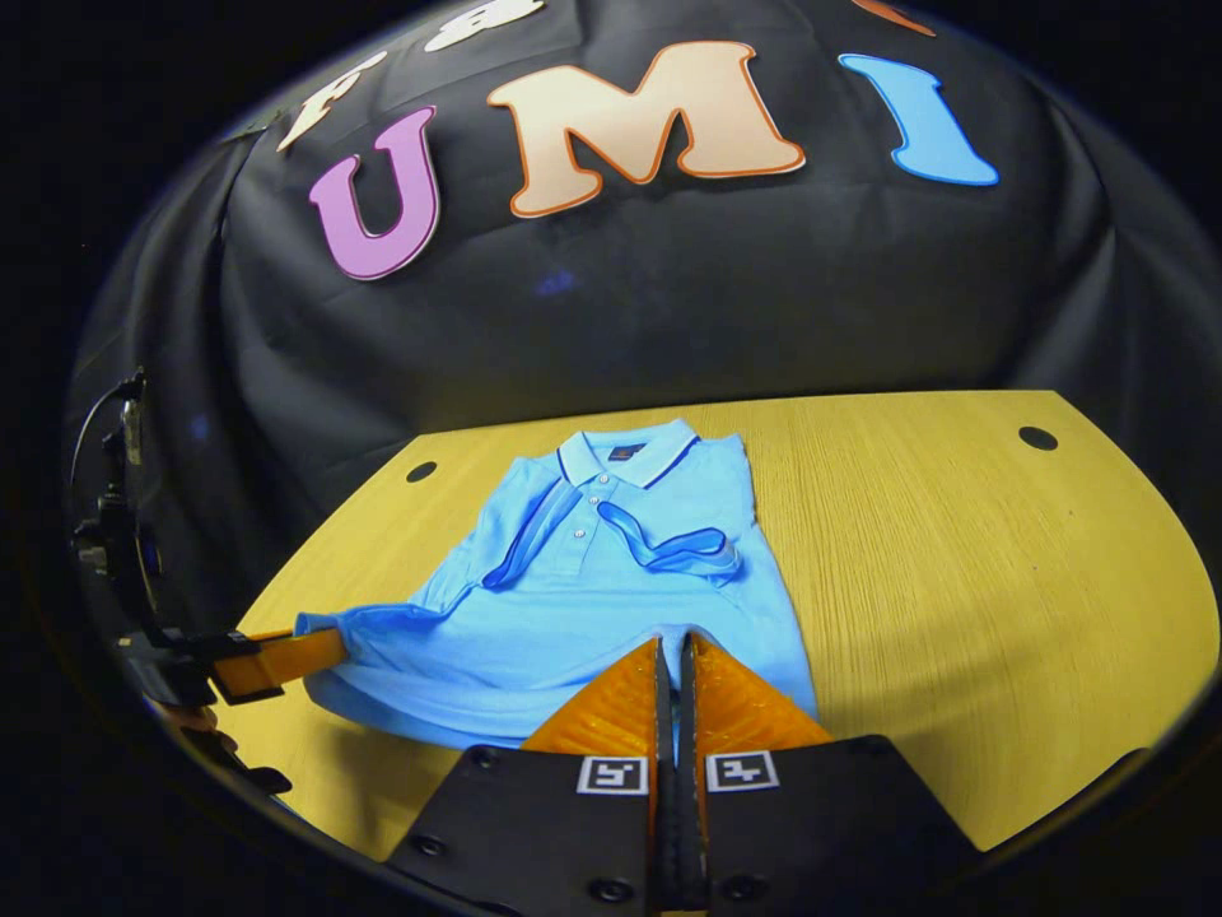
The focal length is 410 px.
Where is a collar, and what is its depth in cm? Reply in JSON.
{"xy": [668, 437], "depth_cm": 47.2}
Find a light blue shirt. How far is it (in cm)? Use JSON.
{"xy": [612, 555], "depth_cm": 33.1}
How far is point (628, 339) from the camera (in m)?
0.494
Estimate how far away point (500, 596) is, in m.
0.307
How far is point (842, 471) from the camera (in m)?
0.371
